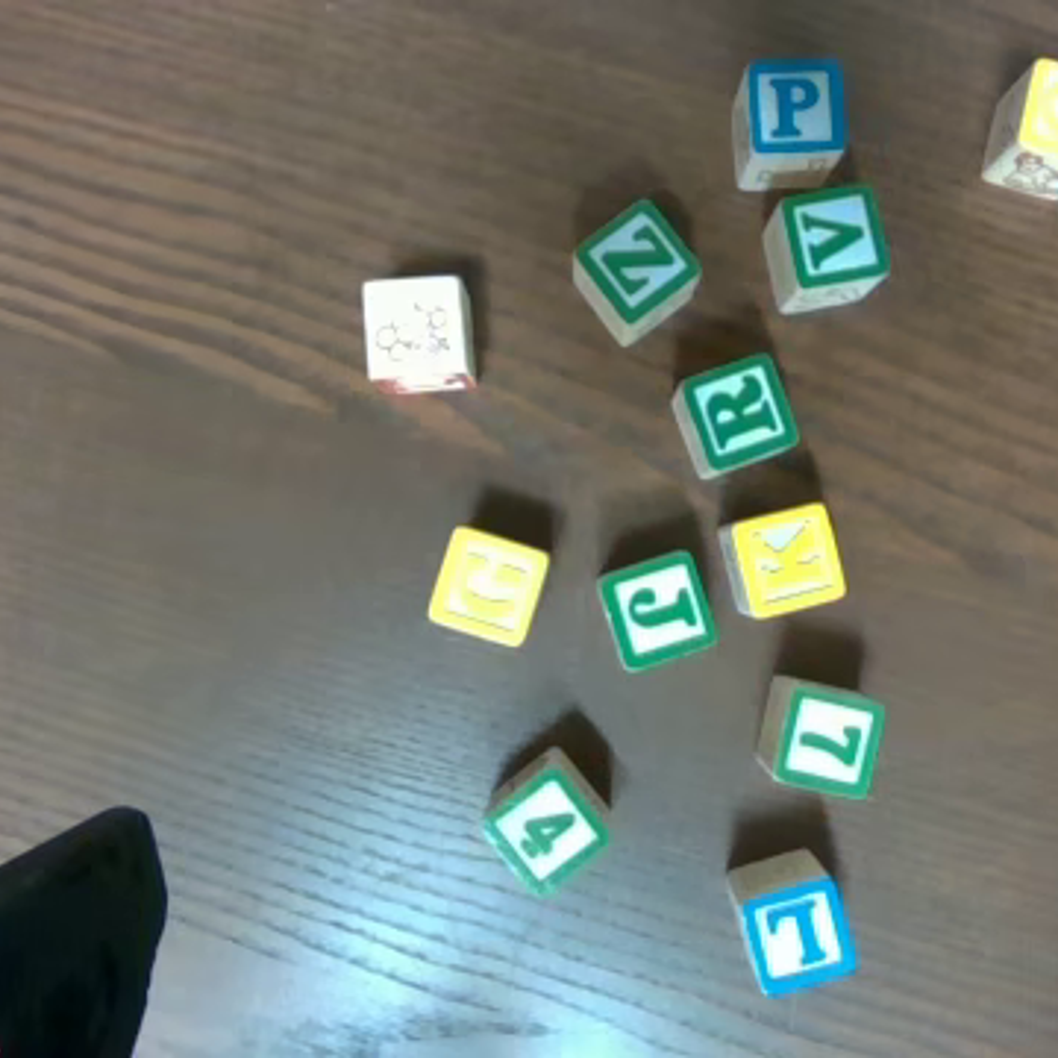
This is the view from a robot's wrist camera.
Suppose something hits the cube at x=789, y=900 on the side opposite the wooden block at x=545, y=818. Does the cube at x=789, y=900 move right or left in the image?
left
Is the right half of the image free of the cube at x=789, y=900?
no
